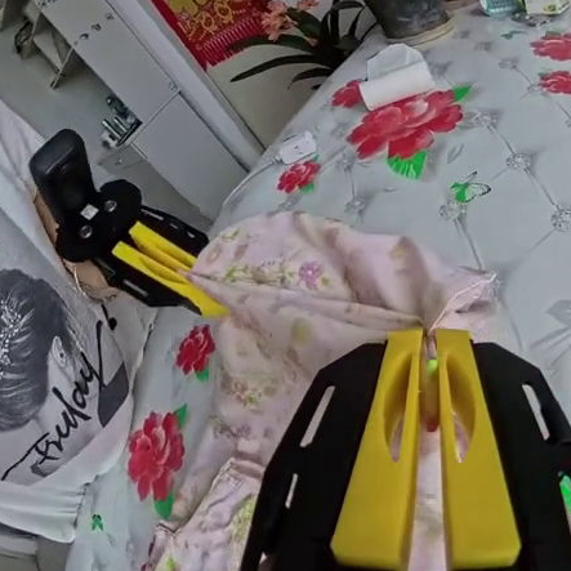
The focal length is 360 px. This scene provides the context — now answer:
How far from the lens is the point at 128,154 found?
2114 mm

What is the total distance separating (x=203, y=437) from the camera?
1.372 feet

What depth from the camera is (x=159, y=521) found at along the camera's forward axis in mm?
401

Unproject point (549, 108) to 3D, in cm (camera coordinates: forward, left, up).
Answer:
(38.5, -34.2, 26.9)

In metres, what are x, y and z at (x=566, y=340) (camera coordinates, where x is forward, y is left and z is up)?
(0.235, -0.232, -0.041)

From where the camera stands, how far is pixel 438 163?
1.434 ft

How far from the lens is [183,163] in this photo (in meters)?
2.22

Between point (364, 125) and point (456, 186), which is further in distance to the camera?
point (364, 125)

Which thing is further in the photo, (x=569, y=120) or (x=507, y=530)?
(x=569, y=120)

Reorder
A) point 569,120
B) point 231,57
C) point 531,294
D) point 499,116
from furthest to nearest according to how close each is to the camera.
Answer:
point 231,57, point 499,116, point 569,120, point 531,294

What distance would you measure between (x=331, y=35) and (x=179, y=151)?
134.3 centimetres

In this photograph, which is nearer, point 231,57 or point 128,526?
point 128,526

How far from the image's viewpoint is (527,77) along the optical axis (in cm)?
44.4

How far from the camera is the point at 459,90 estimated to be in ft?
1.67

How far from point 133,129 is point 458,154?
7.003 ft

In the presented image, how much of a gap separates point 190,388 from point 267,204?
1.005 feet

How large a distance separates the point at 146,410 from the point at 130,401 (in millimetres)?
36

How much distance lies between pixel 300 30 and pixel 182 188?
1.34m

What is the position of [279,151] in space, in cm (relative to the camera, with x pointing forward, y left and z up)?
(61.9, 2.0, 22.9)

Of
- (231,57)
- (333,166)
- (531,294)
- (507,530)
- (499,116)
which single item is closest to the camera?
(507,530)

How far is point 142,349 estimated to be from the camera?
1.925 ft

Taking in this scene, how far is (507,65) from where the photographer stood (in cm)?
48.9

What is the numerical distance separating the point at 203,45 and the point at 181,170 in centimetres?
73.6
